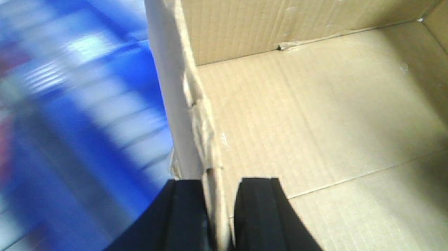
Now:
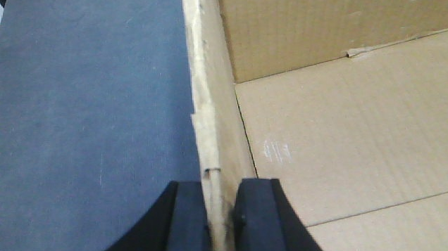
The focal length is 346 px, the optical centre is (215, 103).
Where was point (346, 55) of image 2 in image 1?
[278, 48]
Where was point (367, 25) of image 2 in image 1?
[299, 19]
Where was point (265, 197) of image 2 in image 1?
on the gripper
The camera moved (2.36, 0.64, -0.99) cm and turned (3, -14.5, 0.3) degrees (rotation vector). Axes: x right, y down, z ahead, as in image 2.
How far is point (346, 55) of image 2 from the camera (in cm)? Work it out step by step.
In image 1: (278, 48)
Lens distortion: small
Without the rotation = (278, 48) rotated by (-3, 14.5, -0.3) degrees = (374, 62)
Parallax in x = 374 - 346 = 28 px
Pixels from centre = 374 - 215 = 159 px
Depth = (focal length * move right - pixels from centre * move ahead) / parallax = (346 * 2.36 - 159 * (-0.99)) / 28 = (816.56 - (-157.41)) / 28 = 973.97 / 28 = 34.8 cm
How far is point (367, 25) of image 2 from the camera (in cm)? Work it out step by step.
In image 1: (299, 19)
Lens distortion: small
Without the rotation = (299, 19) rotated by (-3, 14.5, -0.3) degrees = (398, 30)
Parallax in x = 398 - 367 = 31 px
Pixels from centre = 398 - 215 = 183 px
Depth = (focal length * move right - pixels from centre * move ahead) / parallax = (346 * 2.36 - 183 * (-0.99)) / 31 = (816.56 - (-181.17)) / 31 = 997.73 / 31 = 32.2 cm
